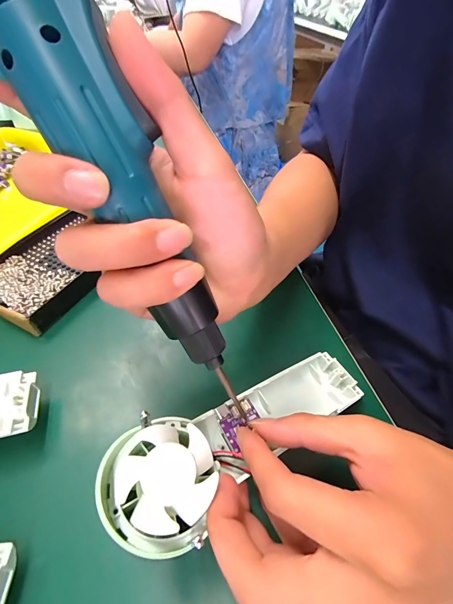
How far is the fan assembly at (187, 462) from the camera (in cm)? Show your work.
Edges: (118, 545), (325, 351)
Actual span ≈ 17.6 cm
Span in pixels = sqrt((325 - 118)^2 + (545 - 351)^2) = 284 px
Focal length ≈ 300 px
Depth = focal length * actual span / span in pixels = 300 * 17.6 / 284 = 18.6 cm
